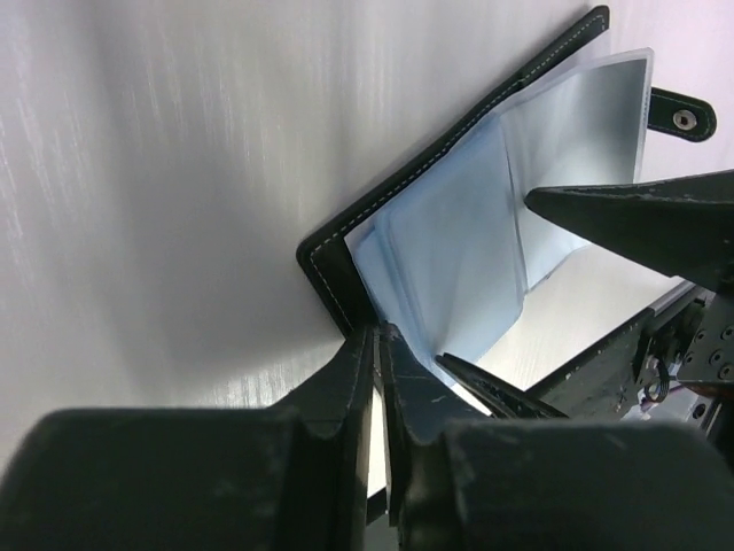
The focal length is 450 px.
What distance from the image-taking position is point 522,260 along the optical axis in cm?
20.0

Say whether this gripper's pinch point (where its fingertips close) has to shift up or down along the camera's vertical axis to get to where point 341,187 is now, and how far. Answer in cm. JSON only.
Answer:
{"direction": "up", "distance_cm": 4.5}

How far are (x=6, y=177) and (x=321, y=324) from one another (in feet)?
0.286

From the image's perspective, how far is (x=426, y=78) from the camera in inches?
5.39

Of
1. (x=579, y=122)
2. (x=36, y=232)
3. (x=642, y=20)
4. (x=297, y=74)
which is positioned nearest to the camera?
(x=36, y=232)

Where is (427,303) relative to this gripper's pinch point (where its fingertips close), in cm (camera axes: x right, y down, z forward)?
(1.9, -0.9, 1.2)

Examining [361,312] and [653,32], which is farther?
[653,32]

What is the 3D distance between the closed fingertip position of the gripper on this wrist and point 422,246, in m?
0.034

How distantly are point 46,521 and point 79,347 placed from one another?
8.2cm

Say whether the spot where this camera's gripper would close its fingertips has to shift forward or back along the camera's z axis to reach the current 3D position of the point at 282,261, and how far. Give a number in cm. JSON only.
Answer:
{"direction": "back", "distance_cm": 2.3}

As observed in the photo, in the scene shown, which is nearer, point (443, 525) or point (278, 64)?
point (443, 525)

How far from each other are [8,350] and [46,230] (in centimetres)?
2.6

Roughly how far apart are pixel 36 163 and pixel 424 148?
10.4 cm

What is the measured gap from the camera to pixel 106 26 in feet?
0.271

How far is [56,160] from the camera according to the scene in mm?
85

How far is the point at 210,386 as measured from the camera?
0.409ft

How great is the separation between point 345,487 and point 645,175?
296 mm

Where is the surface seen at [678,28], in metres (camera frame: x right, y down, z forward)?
(0.164, -0.133, 0.238)

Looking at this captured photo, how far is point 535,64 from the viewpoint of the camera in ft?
0.532

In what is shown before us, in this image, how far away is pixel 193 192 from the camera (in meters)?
0.103

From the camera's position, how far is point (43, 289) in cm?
9.0

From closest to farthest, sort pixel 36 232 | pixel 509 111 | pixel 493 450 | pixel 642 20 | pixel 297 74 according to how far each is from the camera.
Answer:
1. pixel 493 450
2. pixel 36 232
3. pixel 297 74
4. pixel 509 111
5. pixel 642 20

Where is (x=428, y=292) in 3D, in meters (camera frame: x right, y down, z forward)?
(0.020, 0.006, 0.160)

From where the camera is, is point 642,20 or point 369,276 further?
point 642,20

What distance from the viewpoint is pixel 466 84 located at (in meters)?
0.149

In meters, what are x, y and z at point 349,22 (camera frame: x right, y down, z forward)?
(-0.006, -0.065, 0.114)

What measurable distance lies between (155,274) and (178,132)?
1.30 inches
